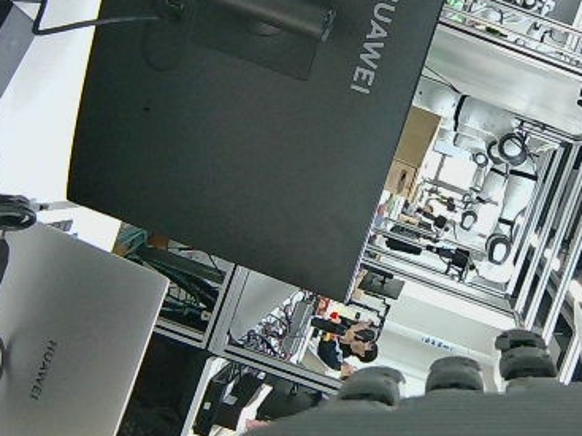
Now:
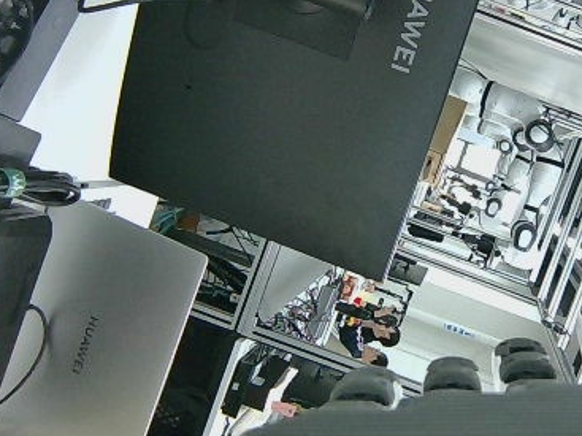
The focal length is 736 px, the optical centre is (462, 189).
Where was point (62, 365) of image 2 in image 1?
[21, 390]
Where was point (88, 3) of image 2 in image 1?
[43, 26]
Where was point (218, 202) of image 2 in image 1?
[177, 224]
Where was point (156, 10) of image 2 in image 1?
[113, 32]
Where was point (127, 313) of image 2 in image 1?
[87, 337]
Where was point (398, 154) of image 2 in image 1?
[359, 175]
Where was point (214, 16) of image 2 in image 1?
[173, 38]
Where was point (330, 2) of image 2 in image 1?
[287, 24]
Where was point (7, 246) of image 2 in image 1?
out of view
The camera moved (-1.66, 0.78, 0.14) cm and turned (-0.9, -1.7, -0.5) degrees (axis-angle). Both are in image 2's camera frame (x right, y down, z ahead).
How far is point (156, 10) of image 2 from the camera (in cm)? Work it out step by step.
In image 1: (113, 32)
Lens distortion: small
Without the rotation = (113, 32) rotated by (0.9, 1.7, 0.5) degrees = (140, 19)
Disparity in x = 140 - 156 = -16 px
Pixels from centre = 140 - 462 = -322 px
Depth = (focal length * move right - pixels from centre * move ahead) / disparity = (736 * (-1.66) - (-322) * 0.14) / (-16) = (-1221.76 - (-45.08)) / (-16) = -1176.68 / (-16) = 73.5 cm
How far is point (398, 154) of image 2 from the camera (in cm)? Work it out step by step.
In image 1: (359, 175)
Lens distortion: small
Without the rotation = (359, 175) rotated by (0.9, 1.7, 0.5) degrees = (381, 163)
Disparity in x = 381 - 398 = -17 px
Pixels from centre = 381 - 462 = -81 px
Depth = (focal length * move right - pixels from centre * move ahead) / disparity = (736 * (-1.66) - (-81) * 0.14) / (-17) = (-1221.76 - (-11.34)) / (-17) = -1210.42 / (-17) = 71.2 cm
